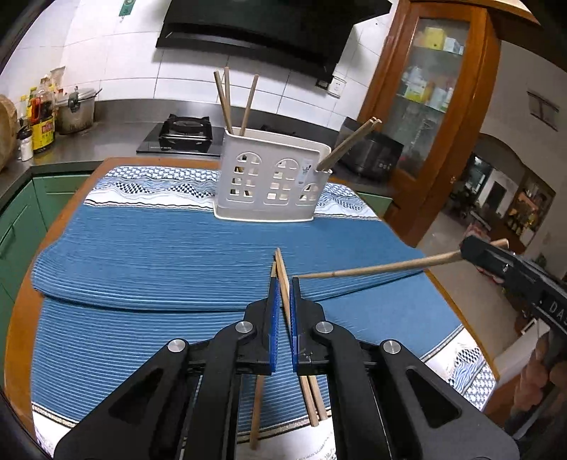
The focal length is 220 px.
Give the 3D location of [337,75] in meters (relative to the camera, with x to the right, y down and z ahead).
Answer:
(0.295, -0.873, 0.999)

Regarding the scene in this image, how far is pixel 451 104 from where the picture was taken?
2.191 ft

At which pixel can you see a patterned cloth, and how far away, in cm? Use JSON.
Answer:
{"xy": [149, 184], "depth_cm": 36.7}

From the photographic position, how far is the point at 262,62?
0.847 metres

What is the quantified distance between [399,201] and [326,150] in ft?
2.602

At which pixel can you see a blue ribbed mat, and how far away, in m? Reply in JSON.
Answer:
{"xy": [159, 254], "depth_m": 0.251}

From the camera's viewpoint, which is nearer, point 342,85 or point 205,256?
point 205,256

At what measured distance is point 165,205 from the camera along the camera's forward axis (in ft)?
1.102

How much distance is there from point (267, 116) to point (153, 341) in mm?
1112

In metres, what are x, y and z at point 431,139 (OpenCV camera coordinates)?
(0.725, -0.445, 0.840)

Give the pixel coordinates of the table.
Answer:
(21,318)

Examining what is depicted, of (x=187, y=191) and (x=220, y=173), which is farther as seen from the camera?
(x=187, y=191)

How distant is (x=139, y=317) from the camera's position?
18.3cm

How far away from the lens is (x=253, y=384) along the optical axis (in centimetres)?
17.2

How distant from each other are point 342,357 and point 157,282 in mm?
228

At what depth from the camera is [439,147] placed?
772 millimetres

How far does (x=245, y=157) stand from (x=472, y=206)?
655.0cm

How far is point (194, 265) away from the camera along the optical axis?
0.259 meters

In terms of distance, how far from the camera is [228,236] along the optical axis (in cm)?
32.5

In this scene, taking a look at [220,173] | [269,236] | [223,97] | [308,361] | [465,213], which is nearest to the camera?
[308,361]
